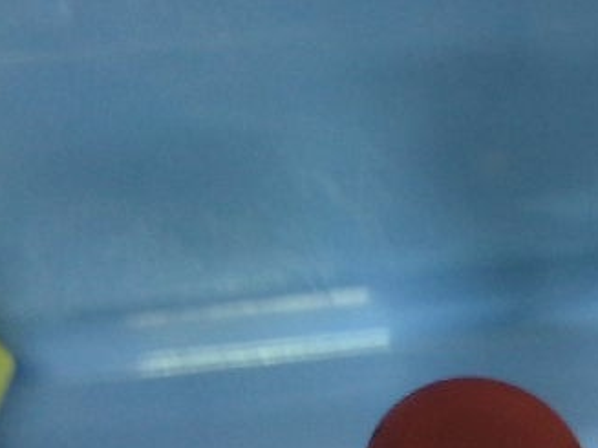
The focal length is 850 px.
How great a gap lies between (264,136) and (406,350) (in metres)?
0.088

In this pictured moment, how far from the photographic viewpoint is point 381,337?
0.850 ft

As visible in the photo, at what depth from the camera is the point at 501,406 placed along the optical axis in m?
0.136

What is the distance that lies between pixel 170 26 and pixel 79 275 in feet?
0.291

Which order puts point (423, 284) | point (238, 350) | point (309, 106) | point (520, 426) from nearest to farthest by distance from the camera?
point (520, 426), point (309, 106), point (423, 284), point (238, 350)

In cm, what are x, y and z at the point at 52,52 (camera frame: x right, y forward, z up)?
(-5.6, 20.1, 3.9)

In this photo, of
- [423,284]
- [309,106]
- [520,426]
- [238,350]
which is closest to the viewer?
[520,426]

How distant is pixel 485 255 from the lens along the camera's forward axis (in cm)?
23.3

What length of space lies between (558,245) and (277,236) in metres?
0.078

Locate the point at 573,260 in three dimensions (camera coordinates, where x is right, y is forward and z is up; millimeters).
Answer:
(77, 231, -10)

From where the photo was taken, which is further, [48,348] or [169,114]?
[48,348]

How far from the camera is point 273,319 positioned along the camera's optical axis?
0.846 feet

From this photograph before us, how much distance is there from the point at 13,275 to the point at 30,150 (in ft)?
0.155

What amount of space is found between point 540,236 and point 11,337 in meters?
0.162

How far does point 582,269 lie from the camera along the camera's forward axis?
234 millimetres

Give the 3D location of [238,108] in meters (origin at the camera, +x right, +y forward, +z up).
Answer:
(-0.014, 0.207, 0.028)

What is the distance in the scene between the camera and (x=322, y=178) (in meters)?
0.220

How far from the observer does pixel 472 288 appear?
24.2 cm

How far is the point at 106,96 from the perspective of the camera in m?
0.208

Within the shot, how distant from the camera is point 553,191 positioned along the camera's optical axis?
21.6cm

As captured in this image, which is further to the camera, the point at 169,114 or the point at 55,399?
the point at 55,399

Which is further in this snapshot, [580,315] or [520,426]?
[580,315]

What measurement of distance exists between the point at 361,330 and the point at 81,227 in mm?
85
